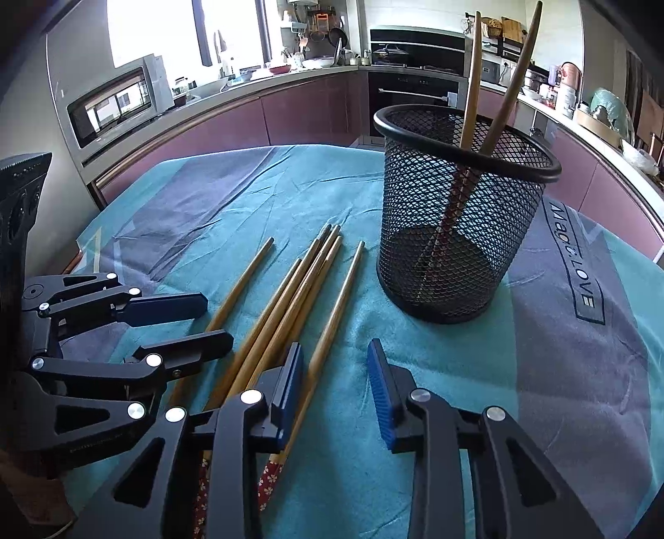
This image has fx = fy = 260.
Question: In terms of distance to the camera, which is greater: the surface at (x=406, y=346) or the surface at (x=123, y=198)?
Answer: the surface at (x=123, y=198)

Question: Estimate depth: the surface at (x=525, y=146).
Answer: about 86 millimeters

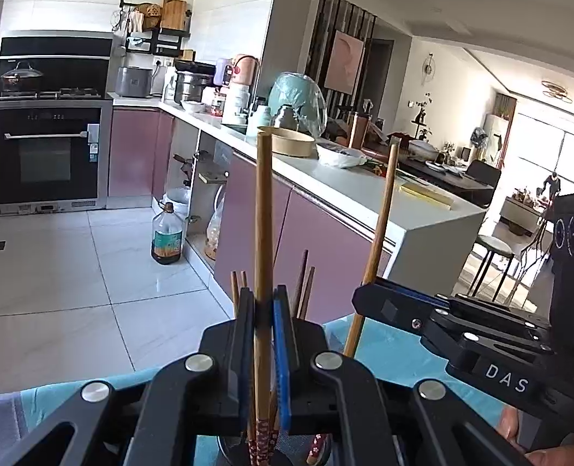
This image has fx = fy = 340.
Question: In terms of distance to the camera, which is greater: the surface at (x=510, y=368) or the surface at (x=323, y=152)?
Answer: the surface at (x=323, y=152)

Question: Estimate depth: the surface at (x=504, y=126).
Answer: about 4739 millimeters

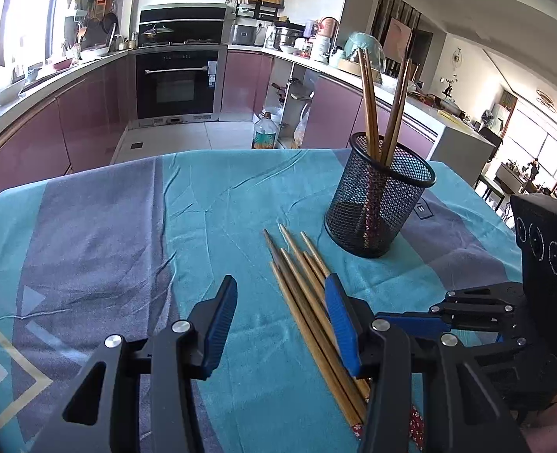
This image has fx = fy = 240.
Question: In terms of distance to the camera, which is greater: the surface at (x=365, y=191) or the surface at (x=311, y=56)?
Answer: the surface at (x=311, y=56)

Question: Estimate depth: the surface at (x=157, y=53).
Answer: about 1388 millimeters

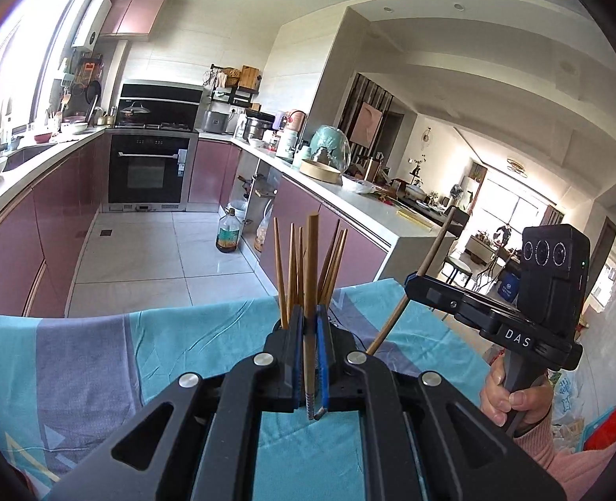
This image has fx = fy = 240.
Question: In terms of distance to the camera, which is greater: the surface at (x=193, y=368) or the surface at (x=324, y=213)?
Answer: the surface at (x=324, y=213)

Question: Estimate depth: the surface at (x=227, y=110).
Answer: about 2184 millimeters

